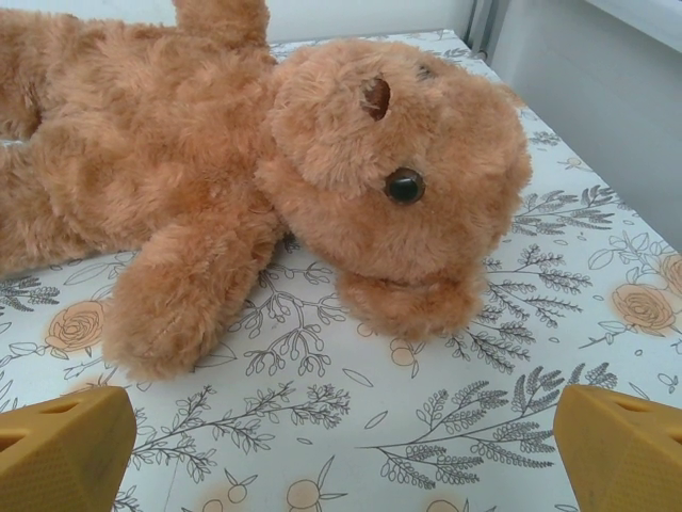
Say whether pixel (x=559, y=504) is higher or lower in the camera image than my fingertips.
Lower.

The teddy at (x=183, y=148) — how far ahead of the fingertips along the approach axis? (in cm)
About 10.1 centimetres.

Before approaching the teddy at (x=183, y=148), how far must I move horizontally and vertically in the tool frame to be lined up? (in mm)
Left: 64 millimetres; up: 36 millimetres.

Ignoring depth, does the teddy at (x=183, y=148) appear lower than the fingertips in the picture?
No.

